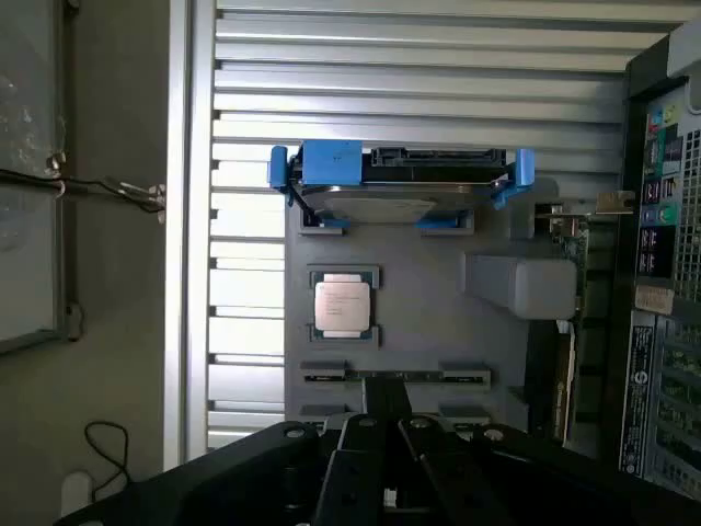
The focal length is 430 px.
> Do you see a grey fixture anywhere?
yes
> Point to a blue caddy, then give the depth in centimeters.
399,176, 19.4 cm
